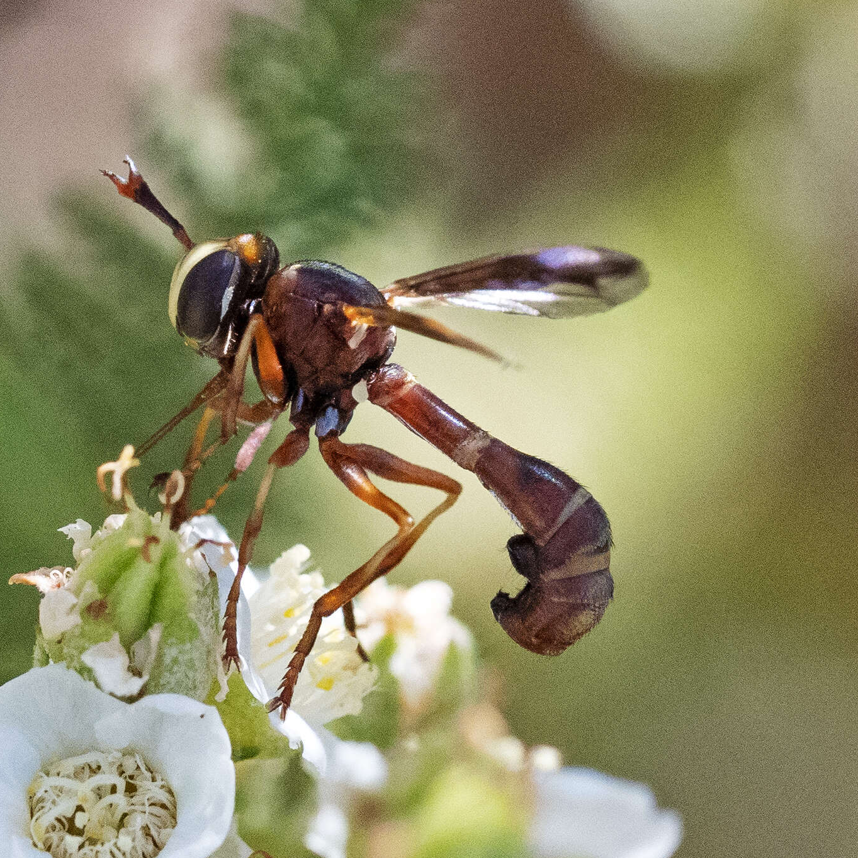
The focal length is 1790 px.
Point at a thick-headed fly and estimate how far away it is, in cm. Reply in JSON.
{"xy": [349, 367], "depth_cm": 4.9}
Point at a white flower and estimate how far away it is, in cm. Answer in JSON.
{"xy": [94, 794], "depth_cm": 3.6}
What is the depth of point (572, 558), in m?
0.05
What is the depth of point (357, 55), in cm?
5.8
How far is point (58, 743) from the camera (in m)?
0.04
